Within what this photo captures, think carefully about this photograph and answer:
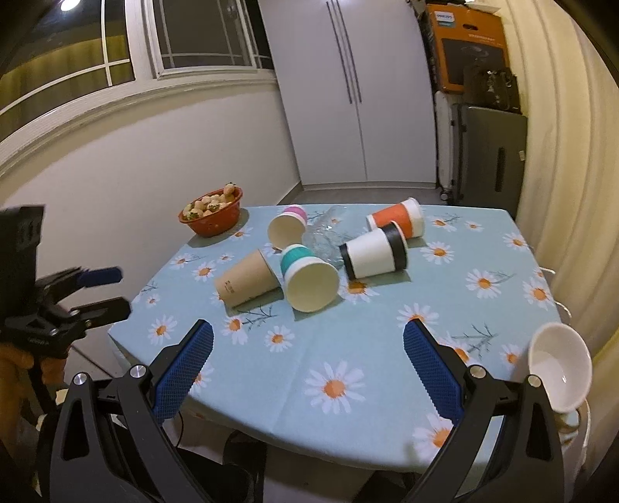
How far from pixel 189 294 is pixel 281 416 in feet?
0.967

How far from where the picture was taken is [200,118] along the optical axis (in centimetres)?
85.2

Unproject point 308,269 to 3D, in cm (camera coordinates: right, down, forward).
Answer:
(0.2, 1.5, 29.2)

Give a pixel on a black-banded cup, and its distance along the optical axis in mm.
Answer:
(374,252), 318 mm

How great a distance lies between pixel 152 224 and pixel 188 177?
260 mm

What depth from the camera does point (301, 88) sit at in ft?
4.305

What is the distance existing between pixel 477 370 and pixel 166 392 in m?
0.110

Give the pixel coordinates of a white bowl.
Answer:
(560, 368)

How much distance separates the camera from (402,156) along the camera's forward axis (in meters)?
1.407

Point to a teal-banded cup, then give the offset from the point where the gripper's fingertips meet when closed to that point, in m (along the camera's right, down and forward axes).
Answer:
[308,278], offset (0.001, -0.010, 0.168)

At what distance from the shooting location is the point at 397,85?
3.636 feet

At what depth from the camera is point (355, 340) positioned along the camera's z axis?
0.273 meters

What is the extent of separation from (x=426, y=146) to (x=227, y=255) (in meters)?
1.445

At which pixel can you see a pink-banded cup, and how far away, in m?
(288, 226), 0.425 m

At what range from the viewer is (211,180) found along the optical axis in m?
0.980

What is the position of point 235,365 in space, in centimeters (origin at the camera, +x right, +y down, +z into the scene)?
(-9.2, 13.9, 27.4)

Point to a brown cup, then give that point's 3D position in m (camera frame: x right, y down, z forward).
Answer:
[247, 283], at (-0.085, 0.038, 0.335)

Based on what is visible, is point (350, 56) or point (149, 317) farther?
point (350, 56)

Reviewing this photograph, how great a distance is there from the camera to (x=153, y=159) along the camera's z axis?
67.8cm

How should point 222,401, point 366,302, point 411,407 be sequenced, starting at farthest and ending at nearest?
point 366,302
point 222,401
point 411,407

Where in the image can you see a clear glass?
[324,238]

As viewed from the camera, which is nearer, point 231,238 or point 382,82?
point 231,238

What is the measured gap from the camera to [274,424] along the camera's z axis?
0.671 ft
